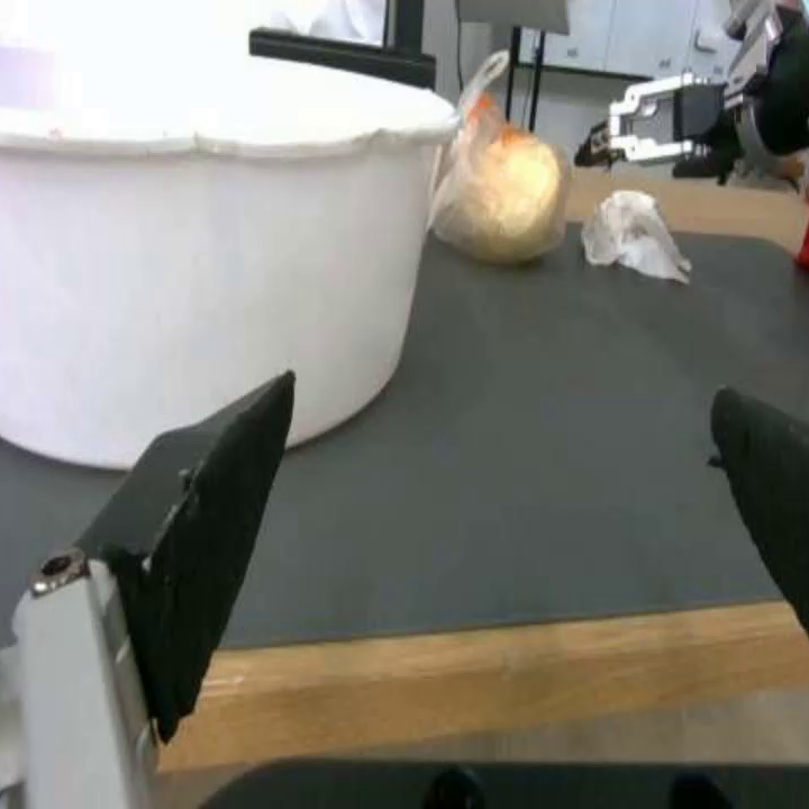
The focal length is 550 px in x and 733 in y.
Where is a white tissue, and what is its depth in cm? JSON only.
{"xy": [626, 232], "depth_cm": 45.3}
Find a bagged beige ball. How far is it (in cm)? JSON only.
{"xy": [502, 181], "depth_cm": 39.3}
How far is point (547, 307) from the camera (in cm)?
35.5
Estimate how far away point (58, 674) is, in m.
0.062
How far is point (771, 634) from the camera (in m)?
0.176
